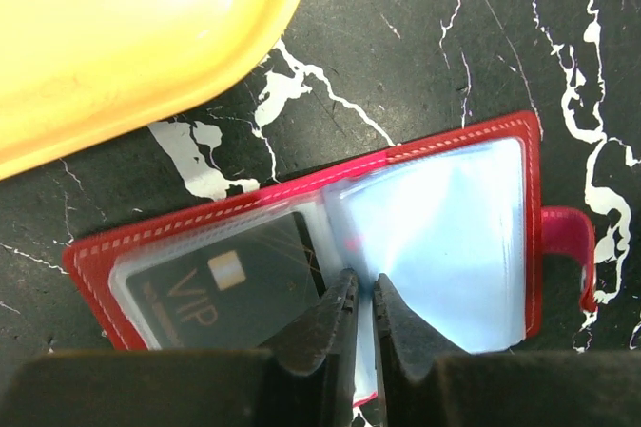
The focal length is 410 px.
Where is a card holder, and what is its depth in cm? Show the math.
Location: (420, 213)
Edge pixels: (112, 343), (578, 211)
Size in the image = sqrt((578 - 112)**2 + (343 - 211)**2) = 484 px
Real size ~ 18.3 cm
Depth = focal length * real size / size in the image = 410 * 18.3 / 484 = 15.5 cm
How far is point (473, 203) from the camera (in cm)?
14.7
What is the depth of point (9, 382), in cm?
13.0
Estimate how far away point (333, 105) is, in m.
0.127
